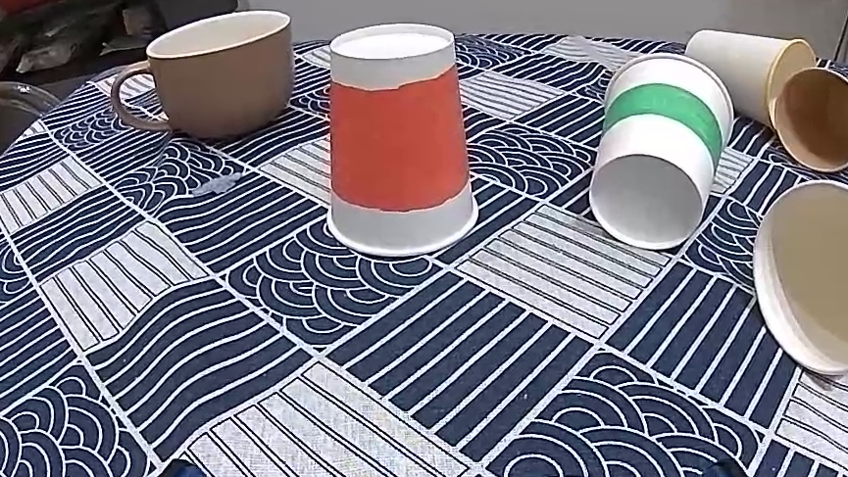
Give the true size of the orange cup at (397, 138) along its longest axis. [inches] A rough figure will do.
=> 4 in
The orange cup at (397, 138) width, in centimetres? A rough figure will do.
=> 6 cm
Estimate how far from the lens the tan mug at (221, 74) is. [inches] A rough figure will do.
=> 13 in
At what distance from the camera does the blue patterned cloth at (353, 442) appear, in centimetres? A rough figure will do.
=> 19 cm
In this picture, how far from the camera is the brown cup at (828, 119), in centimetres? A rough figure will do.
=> 35 cm
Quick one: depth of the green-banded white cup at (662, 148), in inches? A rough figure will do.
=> 10 in
